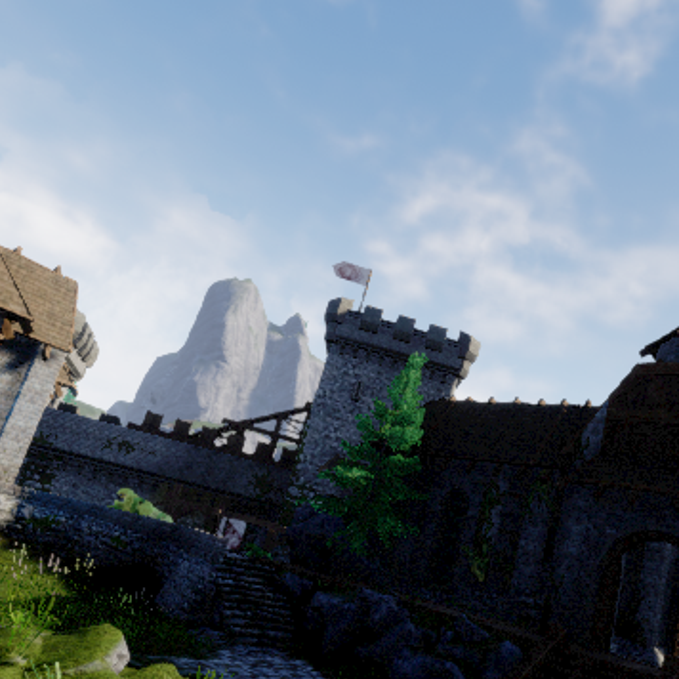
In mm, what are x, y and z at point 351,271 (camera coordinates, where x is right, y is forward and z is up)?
(1360, 49879, 5056)

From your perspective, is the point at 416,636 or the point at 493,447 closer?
the point at 416,636

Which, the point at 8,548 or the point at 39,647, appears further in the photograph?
the point at 8,548

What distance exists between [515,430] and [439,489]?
4.21m

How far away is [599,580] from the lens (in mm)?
16491

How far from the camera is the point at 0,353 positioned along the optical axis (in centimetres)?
2507

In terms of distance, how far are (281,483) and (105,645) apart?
36284 millimetres

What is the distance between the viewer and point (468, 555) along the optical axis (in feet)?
76.3

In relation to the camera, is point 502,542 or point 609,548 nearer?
point 609,548

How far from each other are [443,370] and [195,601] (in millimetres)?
30229

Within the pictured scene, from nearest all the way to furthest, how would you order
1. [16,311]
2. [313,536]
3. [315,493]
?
[16,311]
[313,536]
[315,493]

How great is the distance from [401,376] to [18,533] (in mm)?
14743

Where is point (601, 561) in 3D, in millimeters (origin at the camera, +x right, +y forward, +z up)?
(7813, 16548, -6657)

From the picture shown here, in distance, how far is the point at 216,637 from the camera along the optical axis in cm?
1712

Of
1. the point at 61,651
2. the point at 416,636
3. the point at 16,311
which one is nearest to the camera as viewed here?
the point at 61,651

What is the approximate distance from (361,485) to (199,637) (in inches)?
352

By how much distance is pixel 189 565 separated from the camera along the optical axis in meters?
19.7

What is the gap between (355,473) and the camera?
23.2 metres

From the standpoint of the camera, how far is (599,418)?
1868 cm

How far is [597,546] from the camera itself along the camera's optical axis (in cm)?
1698

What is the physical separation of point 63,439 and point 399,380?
29.3m

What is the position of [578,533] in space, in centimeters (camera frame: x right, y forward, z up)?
(747, 1753, -607)

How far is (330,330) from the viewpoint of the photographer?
46.7 meters
